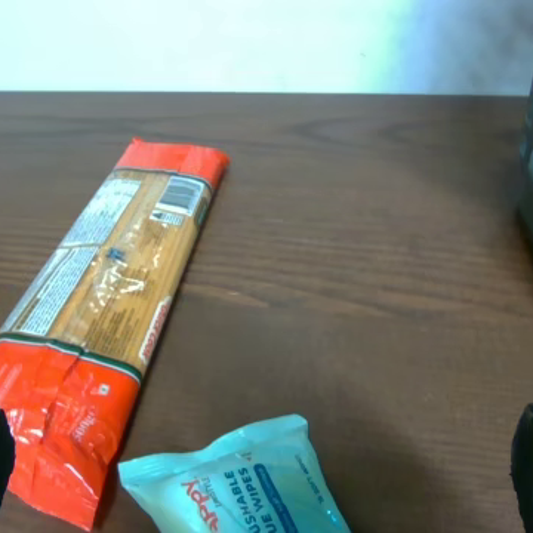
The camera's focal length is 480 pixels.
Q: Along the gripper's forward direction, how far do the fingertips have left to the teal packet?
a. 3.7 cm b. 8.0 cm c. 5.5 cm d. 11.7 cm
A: c. 5.5 cm
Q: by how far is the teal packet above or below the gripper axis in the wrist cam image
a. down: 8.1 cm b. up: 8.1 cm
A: a. down: 8.1 cm
